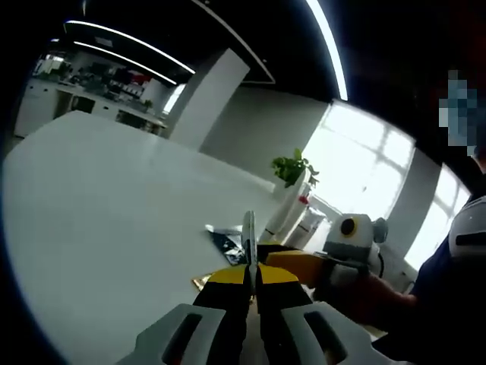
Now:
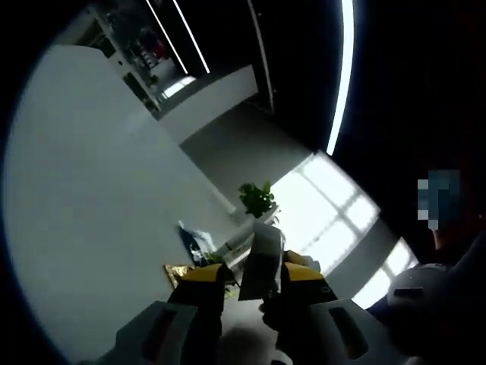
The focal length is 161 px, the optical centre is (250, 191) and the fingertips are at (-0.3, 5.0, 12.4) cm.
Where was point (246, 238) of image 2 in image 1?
[285, 216]
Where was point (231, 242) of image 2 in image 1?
[270, 225]
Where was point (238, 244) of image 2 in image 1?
[278, 226]
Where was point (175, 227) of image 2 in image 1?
[202, 233]
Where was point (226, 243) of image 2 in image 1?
[266, 229]
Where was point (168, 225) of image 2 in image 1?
[194, 233]
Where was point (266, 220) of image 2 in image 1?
[301, 189]
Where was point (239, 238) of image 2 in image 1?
[277, 218]
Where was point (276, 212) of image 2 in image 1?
[309, 176]
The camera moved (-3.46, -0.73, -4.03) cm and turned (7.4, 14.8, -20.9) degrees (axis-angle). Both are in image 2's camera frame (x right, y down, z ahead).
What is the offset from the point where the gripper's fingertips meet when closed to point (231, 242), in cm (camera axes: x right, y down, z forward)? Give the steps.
Match in image 1: (270, 225)
Lens distortion: small
Without the rotation = (270, 225) rotated by (-7.4, -14.8, 20.9) degrees = (211, 245)
Disparity in x = 211 − 231 = -20 px
Pixels from centre = 211 − 250 = -39 px
Depth = (focal length × move right − pixels from centre × move ahead) ÷ disparity = (161 × (-3.46) − (-39) × (-4.03)) ÷ (-20) = (-557.06 − 157.17) ÷ (-20) = -714.23 ÷ (-20) = 35.7 cm
Right of the camera ≈ -4.3 cm
Down from the camera ≈ 11.6 cm
Offset = (right, down, depth) − fingertips = (-4.3, 11.6, 35.7) − (-0.3, 5.0, 12.4) = (-4.0, 6.6, 23.3) cm
Would closing now pinch that exact spot? no
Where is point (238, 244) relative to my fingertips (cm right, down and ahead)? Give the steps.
Match in image 1: (278, 226)
Lens distortion: too large to triangulate
Estimated depth ≈ 36.0 cm
Right of the camera ≈ -2.9 cm
Down from the camera ≈ 12.3 cm
Offset = (right, down, depth) − fingertips = (-2.9, 12.3, 36.0) − (-0.3, 5.0, 12.4) = (-2.6, 7.3, 23.6) cm
Would closing now pinch that exact spot? no
